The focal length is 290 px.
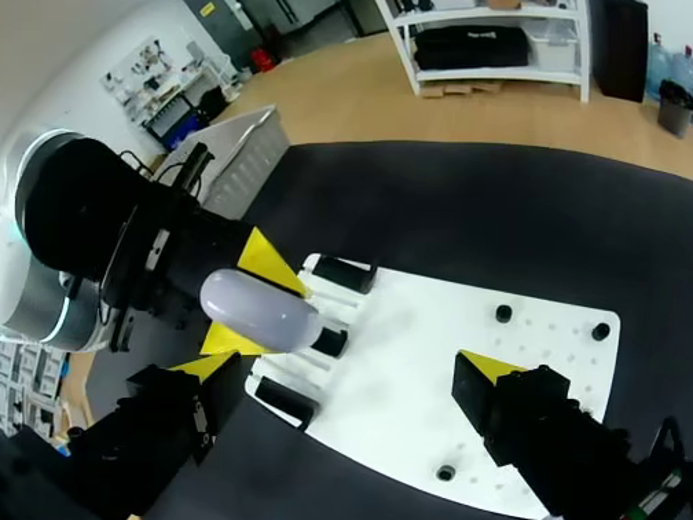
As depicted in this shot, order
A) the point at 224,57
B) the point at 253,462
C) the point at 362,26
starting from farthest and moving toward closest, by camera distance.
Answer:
the point at 224,57 → the point at 362,26 → the point at 253,462

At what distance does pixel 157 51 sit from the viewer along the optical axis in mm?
2594

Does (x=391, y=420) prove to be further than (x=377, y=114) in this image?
No

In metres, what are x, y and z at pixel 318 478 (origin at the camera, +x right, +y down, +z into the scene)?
(-0.025, 0.179, 0.189)

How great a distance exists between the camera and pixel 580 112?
3.495ft

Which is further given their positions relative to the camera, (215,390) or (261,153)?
(261,153)

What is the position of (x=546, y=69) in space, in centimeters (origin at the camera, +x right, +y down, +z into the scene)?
(115.4, -110.9, 111.6)

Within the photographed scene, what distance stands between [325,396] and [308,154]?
1.150 feet

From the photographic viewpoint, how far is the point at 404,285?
24.1cm

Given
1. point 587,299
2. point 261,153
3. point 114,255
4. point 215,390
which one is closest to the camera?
point 215,390

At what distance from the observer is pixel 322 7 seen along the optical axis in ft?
8.777

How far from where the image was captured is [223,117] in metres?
3.221

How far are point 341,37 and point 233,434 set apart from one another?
163.71 inches

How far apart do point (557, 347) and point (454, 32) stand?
2.020 m

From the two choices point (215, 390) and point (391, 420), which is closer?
point (215, 390)

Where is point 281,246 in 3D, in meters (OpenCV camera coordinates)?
(-0.079, -0.016, 0.345)

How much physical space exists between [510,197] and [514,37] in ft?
5.706

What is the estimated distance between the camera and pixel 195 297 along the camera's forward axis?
0.140 metres

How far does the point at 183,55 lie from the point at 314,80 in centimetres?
236.8

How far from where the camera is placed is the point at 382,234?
288 mm

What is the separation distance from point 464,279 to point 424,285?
34 mm

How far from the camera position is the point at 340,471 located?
18.6 centimetres

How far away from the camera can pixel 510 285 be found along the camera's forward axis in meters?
0.206
